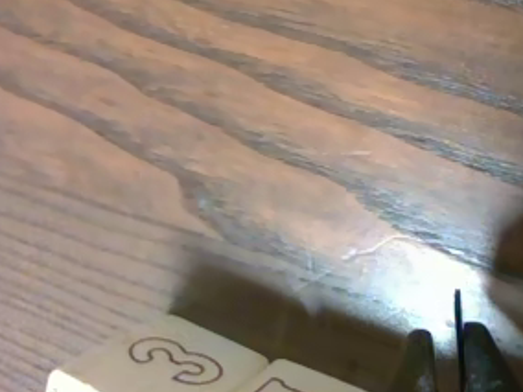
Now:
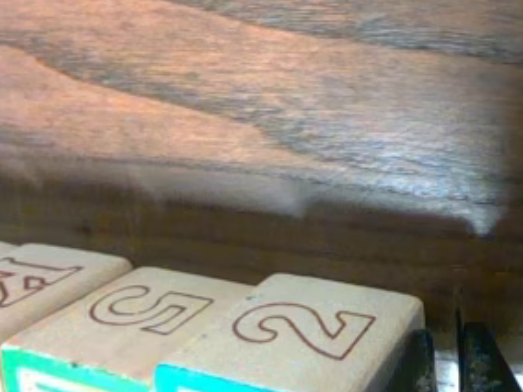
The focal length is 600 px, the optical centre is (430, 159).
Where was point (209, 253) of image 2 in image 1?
out of view
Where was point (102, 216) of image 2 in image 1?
[379, 357]
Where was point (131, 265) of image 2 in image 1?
out of view
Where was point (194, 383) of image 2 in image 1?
out of view
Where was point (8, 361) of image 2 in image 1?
out of view
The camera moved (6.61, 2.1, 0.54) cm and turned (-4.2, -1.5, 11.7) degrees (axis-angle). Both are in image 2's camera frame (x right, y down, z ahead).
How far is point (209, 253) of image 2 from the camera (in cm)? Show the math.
In image 1: out of view, so can't triangulate
Estimated depth ≈ 11.3 cm
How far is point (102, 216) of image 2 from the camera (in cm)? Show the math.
In image 1: (379, 357)
Lens distortion: small
Without the rotation = (379, 357) rotated by (4.2, 1.5, -11.7) degrees = (431, 314)
Parallax in x = 431 − 102 = 329 px
Pixels from centre = 431 − 430 = 1 px
Depth = (focal length × move right − pixels from centre × move ahead) / parallax = (600 × 6.61 − 1 × 0.54) / 329 = (3966 − 0.54) / 329 = 3965.46 / 329 = 12.1 cm
